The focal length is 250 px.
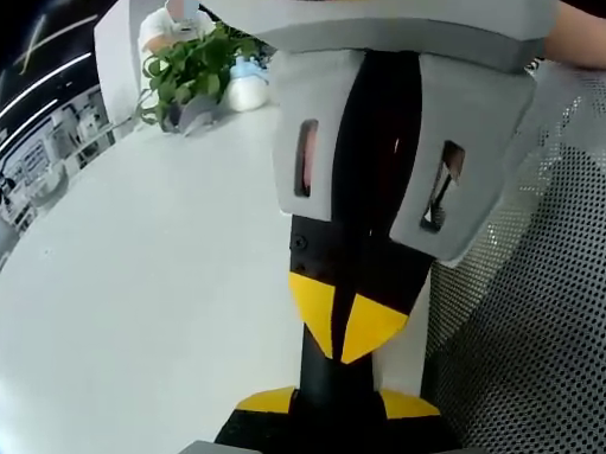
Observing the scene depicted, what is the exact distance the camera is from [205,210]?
264 millimetres

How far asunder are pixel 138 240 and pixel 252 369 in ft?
0.691

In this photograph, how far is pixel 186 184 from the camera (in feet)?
1.058

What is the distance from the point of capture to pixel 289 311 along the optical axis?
159 millimetres

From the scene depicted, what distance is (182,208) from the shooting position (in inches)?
10.87

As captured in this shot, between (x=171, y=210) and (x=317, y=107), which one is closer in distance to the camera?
(x=317, y=107)

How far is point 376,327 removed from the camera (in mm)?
101

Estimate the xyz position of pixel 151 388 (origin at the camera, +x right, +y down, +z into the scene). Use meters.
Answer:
(-0.110, 0.102, 0.122)

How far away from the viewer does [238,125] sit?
19.97 inches

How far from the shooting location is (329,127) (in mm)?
81

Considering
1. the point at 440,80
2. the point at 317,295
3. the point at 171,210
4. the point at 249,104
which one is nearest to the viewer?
the point at 440,80

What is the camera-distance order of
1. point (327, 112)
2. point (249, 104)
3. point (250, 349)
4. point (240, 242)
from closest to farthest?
1. point (327, 112)
2. point (250, 349)
3. point (240, 242)
4. point (249, 104)

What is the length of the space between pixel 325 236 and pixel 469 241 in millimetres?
55

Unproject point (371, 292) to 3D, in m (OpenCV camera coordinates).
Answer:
(0.028, 0.027, 0.098)

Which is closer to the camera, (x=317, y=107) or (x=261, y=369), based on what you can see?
(x=317, y=107)

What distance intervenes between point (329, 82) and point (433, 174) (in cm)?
4.5

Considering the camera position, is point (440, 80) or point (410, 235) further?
point (410, 235)

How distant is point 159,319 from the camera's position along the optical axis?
0.538 ft

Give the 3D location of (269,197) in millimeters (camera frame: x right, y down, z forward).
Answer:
(-35, -32, 264)

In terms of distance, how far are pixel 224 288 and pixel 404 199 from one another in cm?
14.8

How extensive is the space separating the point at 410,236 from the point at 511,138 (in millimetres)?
50

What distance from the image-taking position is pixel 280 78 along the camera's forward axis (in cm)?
8.0

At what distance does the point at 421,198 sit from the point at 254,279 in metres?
0.140
